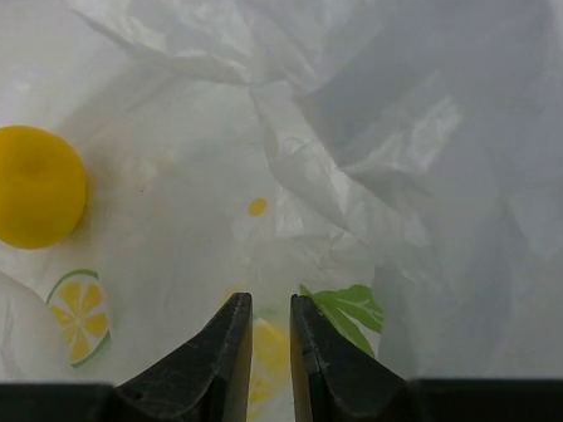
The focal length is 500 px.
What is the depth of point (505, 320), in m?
0.207
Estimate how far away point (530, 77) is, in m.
0.224
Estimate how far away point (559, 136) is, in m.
0.215
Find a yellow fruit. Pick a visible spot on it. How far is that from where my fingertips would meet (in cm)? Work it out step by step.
Where the fingertips would meet: pixel (269, 304), depth ≈ 14.9 cm
Yellow fruit: pixel (32, 175), depth ≈ 28.4 cm
Forward = object depth - fingertip depth = 28.4 - 14.9 = 13.5 cm
Right of the fingertips ≈ -13.7 cm
Down from the fingertips ≈ -5.5 cm
Distance = √(forward² + right² + down²) = √(13.5² + (-13.7)² + (-5.5)²) = 20.0 cm
